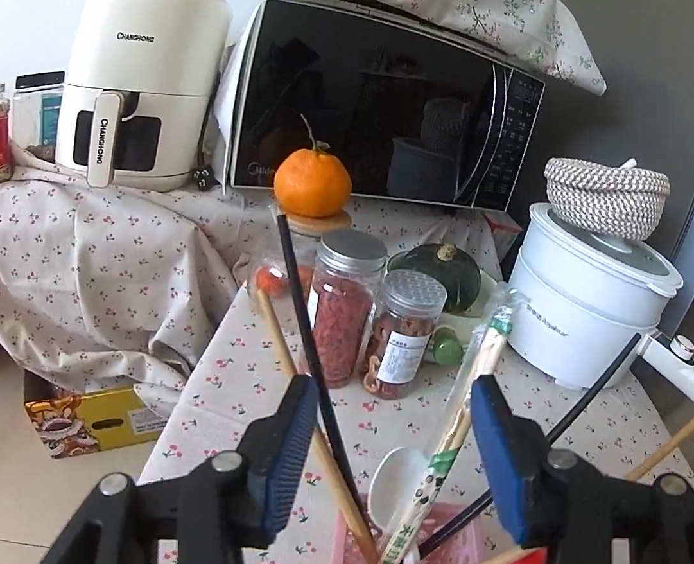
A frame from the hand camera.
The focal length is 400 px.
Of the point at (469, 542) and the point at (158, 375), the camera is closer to the point at (469, 542).
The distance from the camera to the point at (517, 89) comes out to 516 mm.
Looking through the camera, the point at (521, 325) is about 463 mm away.
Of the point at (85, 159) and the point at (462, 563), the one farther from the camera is the point at (85, 159).
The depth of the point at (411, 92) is 483 mm.
